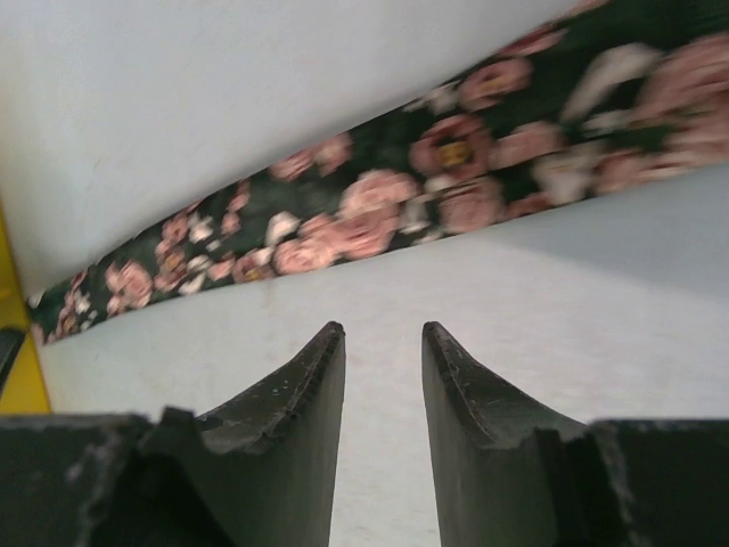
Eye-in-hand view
If the camera image were accidentally flipped horizontally once, which side of the gripper would the black rose-printed fabric necktie near column 649, row 88 be on, left or right? Format: JSON
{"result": "left"}
To measure how far the black rose-printed fabric necktie near column 649, row 88 is from the gripper, holding the tape's zero end at the black rose-printed fabric necktie near column 649, row 88, which way would the tape run as seen from the camera, right or left? Format: JSON
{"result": "left"}
